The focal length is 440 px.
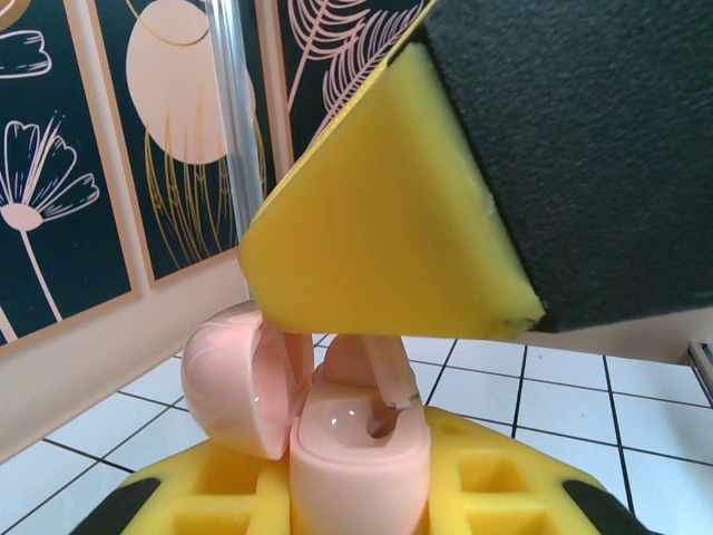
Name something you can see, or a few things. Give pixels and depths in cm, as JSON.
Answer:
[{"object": "pale pink charging case", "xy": [357, 447], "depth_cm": 6.0}, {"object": "pale pink earbud", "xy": [392, 379], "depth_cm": 6.9}]

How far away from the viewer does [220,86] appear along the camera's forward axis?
0.777m

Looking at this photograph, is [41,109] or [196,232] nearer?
[41,109]

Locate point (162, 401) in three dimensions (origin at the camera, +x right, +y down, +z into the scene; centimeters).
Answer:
(-24.7, 16.9, 56.4)

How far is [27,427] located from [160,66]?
0.526 metres

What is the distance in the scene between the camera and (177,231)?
0.714m

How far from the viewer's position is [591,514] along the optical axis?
56mm

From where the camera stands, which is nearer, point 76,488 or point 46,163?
point 76,488

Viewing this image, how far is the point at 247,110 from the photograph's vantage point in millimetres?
793

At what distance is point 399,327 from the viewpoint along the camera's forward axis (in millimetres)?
57

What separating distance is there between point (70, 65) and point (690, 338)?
2.969ft

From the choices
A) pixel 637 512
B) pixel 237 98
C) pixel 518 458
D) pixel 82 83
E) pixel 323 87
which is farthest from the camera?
pixel 237 98

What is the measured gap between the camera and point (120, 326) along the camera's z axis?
630 mm

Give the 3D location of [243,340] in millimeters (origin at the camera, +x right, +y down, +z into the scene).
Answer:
(-16, 10, 62)

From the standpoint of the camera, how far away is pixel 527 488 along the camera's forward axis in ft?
0.203

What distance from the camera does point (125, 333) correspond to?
0.637 metres

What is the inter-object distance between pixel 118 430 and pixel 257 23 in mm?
658

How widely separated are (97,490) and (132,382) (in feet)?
0.674
